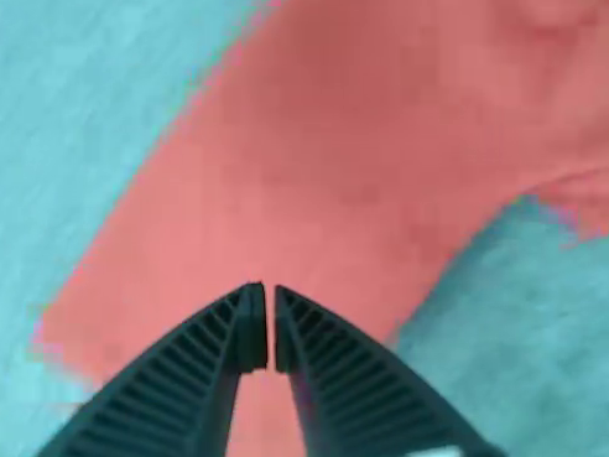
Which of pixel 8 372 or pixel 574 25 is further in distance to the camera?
pixel 8 372

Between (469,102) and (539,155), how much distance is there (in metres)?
0.037

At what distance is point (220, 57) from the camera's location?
0.902 ft

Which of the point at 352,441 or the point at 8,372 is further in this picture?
the point at 8,372

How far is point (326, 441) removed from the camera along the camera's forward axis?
0.293 ft

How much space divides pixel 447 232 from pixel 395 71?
0.251 ft

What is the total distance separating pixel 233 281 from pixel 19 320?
0.405 ft

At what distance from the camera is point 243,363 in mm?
122

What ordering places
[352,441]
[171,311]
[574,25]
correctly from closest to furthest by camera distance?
[352,441] → [574,25] → [171,311]

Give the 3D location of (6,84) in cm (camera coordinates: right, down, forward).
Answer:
(-16.3, -7.9, 30.3)

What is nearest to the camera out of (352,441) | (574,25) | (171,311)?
(352,441)

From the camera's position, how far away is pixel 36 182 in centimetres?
29.9

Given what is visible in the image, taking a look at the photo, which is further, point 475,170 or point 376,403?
point 475,170

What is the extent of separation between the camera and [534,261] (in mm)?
243

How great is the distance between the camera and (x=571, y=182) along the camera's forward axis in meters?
0.240

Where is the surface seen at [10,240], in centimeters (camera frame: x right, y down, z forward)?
(-15.9, 0.7, 30.3)

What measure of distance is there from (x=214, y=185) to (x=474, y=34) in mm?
139

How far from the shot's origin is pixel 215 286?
0.276 meters

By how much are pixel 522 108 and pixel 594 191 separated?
46 millimetres

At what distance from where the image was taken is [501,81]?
0.794 ft

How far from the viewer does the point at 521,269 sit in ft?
0.802

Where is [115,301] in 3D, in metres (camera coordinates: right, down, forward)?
(-0.097, 0.037, 0.288)

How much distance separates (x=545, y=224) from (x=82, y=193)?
22.7 cm
